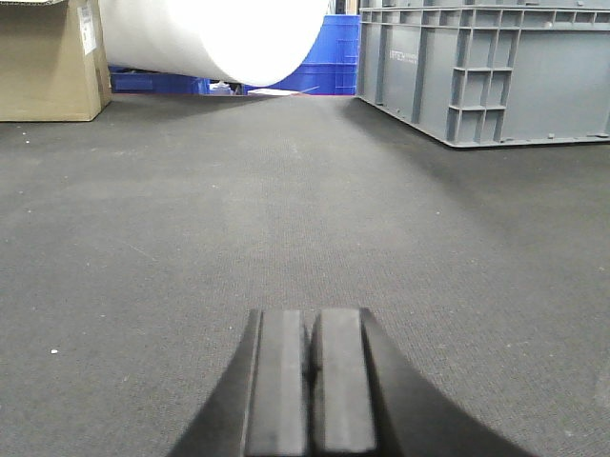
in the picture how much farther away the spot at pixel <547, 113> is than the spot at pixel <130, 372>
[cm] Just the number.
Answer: 51.3
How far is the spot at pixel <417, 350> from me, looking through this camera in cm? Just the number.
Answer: 34.0
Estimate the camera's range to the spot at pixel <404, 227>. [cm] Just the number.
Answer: 53.8
